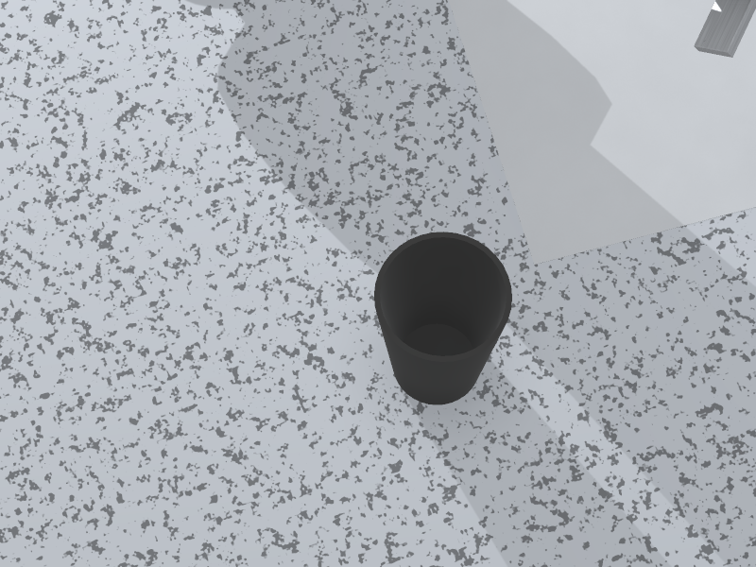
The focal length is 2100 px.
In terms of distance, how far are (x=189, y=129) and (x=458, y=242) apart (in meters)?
0.21

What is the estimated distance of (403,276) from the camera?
108.6 cm

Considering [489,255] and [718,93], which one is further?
[718,93]

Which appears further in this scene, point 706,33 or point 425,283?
point 425,283

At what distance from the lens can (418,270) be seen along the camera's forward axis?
109.2 cm

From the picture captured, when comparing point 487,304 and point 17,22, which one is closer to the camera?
point 487,304

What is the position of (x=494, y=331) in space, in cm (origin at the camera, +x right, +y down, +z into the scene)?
(6.0, 2.5, 107.7)

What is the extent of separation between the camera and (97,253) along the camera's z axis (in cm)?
117.5

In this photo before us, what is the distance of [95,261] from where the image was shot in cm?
117.3

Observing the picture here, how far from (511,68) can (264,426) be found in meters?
0.26

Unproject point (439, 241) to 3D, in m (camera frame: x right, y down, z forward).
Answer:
(0.032, -0.021, 1.067)

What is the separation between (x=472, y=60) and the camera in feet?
3.99

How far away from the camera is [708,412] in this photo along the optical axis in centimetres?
114.5

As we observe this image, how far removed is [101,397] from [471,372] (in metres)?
0.21

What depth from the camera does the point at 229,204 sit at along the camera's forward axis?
3.889 ft

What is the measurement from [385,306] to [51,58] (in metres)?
0.28

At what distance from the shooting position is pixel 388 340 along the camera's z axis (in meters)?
1.06
